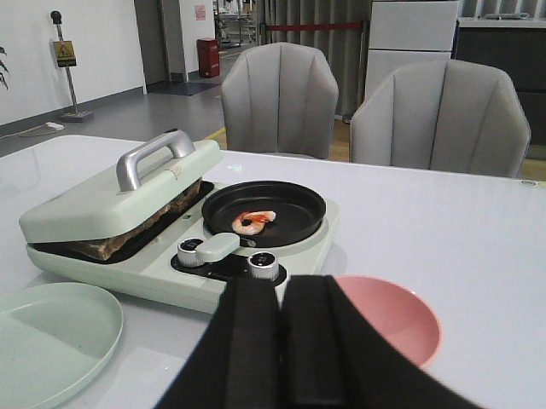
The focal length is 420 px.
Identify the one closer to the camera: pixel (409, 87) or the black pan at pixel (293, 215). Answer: The black pan at pixel (293, 215) is closer.
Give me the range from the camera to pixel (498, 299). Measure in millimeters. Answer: That's 507 mm.
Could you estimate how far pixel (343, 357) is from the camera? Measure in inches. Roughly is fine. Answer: Around 3 in.
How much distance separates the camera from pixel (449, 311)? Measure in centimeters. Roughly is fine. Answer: Depth: 49 cm.
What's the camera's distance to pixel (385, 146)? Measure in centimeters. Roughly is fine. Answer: That's 130 cm.
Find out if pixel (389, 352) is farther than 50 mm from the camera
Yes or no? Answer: Yes
